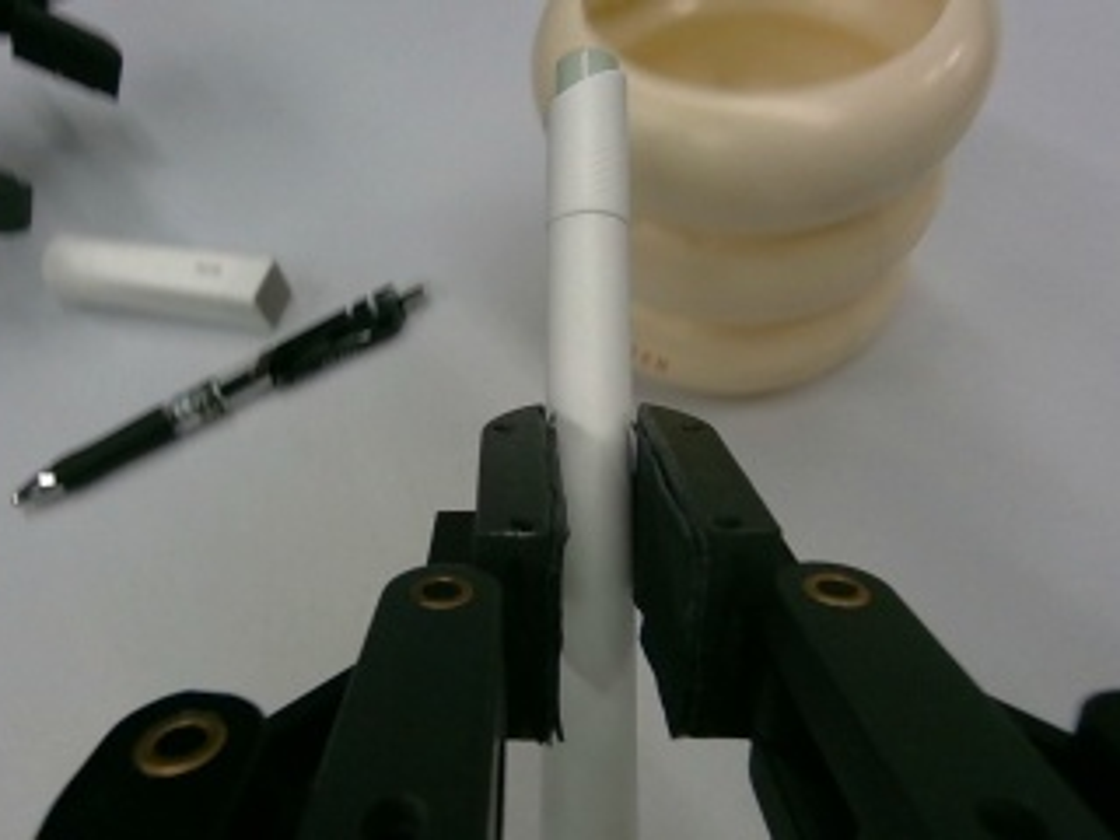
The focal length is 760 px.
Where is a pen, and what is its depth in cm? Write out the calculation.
Pixel: (358, 327)
Edge pixels: (11, 500), (421, 295)
Span in pixels = √((421 − 11)² + (500 − 295)²) = 458 px
True span ≈ 14.5 cm
Depth = focal length × true span ÷ span in pixels = 760 × 14.5 ÷ 458 = 24.1 cm
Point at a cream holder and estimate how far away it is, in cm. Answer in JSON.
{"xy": [806, 99], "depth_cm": 14.8}
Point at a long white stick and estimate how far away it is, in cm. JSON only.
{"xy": [589, 390], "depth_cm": 8.9}
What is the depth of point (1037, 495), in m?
0.20
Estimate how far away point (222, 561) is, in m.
0.22
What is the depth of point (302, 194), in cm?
30.3
